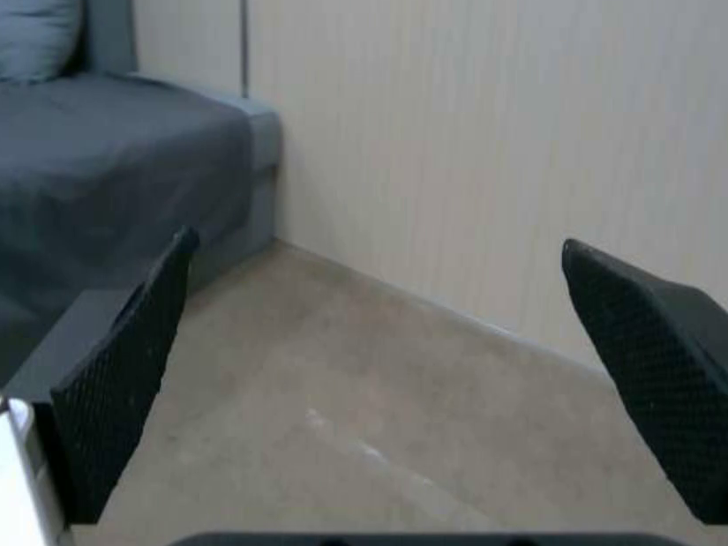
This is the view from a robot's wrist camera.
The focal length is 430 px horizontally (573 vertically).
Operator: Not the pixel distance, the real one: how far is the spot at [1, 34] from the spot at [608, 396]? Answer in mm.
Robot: 1531
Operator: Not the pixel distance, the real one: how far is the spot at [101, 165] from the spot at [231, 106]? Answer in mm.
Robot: 405
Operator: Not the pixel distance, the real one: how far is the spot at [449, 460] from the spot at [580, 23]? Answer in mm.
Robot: 624
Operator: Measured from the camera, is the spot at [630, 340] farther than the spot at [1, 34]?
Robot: No.
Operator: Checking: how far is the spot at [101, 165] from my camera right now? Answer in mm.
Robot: 676
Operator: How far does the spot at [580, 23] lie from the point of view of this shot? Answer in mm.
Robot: 780
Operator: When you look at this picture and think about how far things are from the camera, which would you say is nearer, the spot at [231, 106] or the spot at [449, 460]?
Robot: spot at [449, 460]
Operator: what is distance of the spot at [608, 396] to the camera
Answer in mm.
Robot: 871
